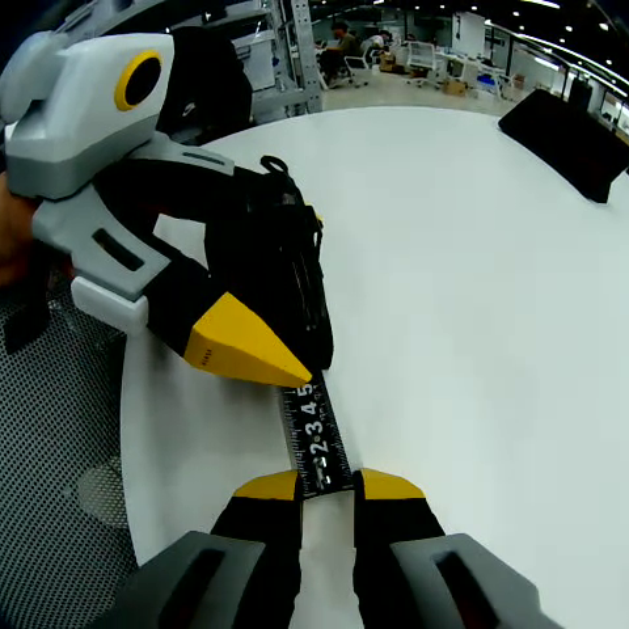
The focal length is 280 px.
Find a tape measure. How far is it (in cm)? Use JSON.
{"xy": [316, 444], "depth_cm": 11.2}
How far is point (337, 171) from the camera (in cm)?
24.4
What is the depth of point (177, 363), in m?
0.165
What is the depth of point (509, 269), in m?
0.174
